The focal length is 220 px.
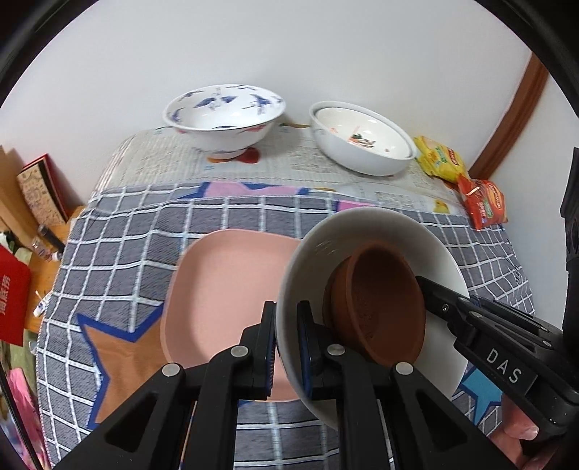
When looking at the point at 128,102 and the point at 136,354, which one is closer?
the point at 136,354

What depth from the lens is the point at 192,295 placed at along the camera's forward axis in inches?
7.18

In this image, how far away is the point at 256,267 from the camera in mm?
211

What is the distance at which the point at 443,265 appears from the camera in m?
0.119

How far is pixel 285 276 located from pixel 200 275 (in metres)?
0.127

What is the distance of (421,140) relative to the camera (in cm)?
39.1

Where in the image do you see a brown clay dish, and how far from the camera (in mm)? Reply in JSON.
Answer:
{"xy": [380, 299], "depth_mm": 125}

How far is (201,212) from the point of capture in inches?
9.45

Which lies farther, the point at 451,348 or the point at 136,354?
the point at 136,354

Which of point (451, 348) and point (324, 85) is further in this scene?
point (324, 85)

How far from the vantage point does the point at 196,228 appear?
23.1 cm

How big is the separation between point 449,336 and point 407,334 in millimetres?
35

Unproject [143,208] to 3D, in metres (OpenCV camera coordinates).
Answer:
(-0.180, -0.055, 0.237)

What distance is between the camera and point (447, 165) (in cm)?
36.5

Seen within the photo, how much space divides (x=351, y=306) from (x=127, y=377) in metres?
0.198

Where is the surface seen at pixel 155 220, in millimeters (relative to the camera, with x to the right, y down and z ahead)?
(-152, -36, 224)

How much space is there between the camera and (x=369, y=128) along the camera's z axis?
37.8cm

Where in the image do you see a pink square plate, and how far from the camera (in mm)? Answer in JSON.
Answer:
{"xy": [224, 290], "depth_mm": 197}

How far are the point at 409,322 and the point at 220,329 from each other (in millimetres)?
148

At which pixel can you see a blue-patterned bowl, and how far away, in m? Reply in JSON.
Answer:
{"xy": [223, 116], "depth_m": 0.332}
